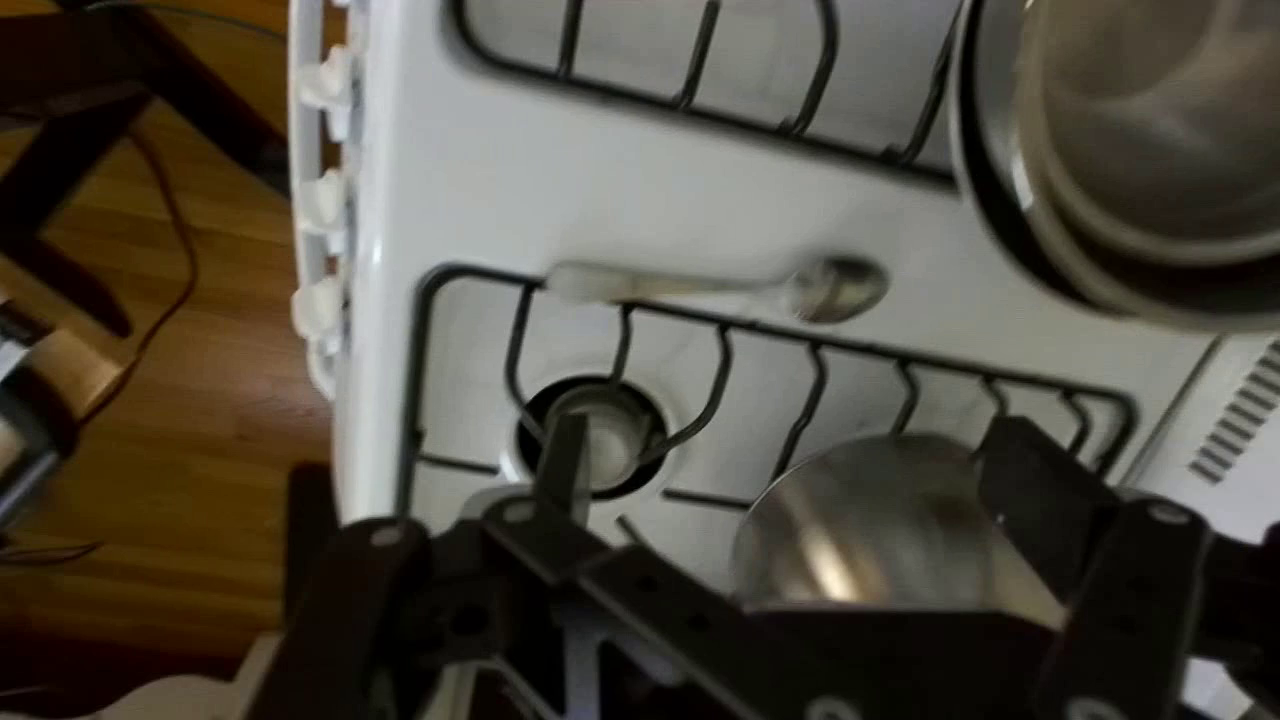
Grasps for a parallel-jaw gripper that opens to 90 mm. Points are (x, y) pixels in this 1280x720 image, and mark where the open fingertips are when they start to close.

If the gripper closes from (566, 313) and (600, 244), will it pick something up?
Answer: Yes

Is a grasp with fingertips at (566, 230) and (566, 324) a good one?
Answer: Yes

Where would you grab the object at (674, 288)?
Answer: [[664, 258], [669, 311]]

